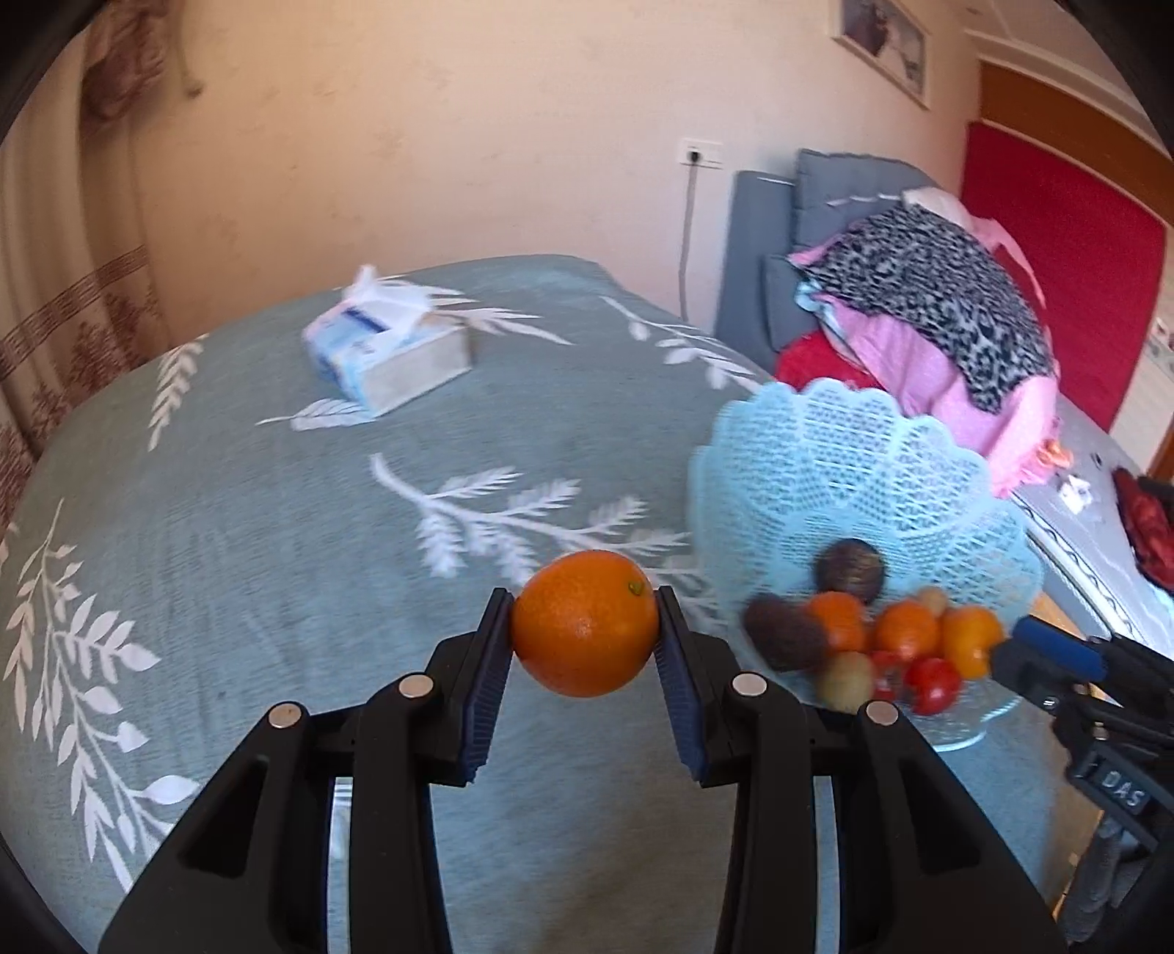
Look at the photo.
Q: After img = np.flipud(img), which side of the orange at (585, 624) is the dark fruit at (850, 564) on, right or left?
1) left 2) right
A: 2
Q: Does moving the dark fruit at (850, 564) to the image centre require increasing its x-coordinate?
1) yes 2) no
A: 2
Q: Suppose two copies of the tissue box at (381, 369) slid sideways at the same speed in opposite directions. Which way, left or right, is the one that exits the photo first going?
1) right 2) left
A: 2
